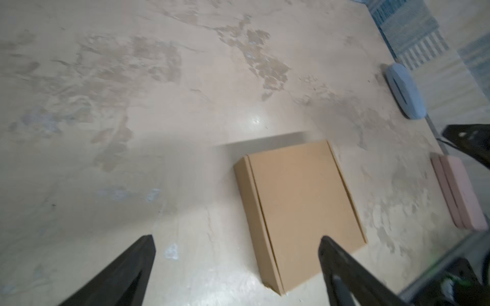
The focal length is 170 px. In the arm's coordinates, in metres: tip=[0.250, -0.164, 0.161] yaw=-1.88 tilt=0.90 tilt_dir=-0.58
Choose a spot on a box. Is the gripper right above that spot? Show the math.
Box: at (298, 205)
Where the gripper would land: (198, 233)
Gap right in the picture ≈ 0.122 m
Gap up in the picture ≈ 0.030 m
Picture right, in the arm's axes = (cos(yaw), sin(yaw)) = (cos(-1.88), sin(-1.88)) = (-0.304, -0.953)
Picture up, in the arm's axes = (-sin(yaw), cos(yaw)) = (0.953, -0.304)
Move = gap right × picture right + gap up × picture up = 0.122 × (-0.304, -0.953) + 0.030 × (0.953, -0.304) = (-0.008, -0.125) m
New position = tip + move = (0.250, -0.164) + (-0.008, -0.125) = (0.242, -0.289) m
Distance to move = √((-0.008)² + (-0.125)²) = 0.125 m
Lined up (within 0.02 m)? 0.125 ≥ 0.02, so no
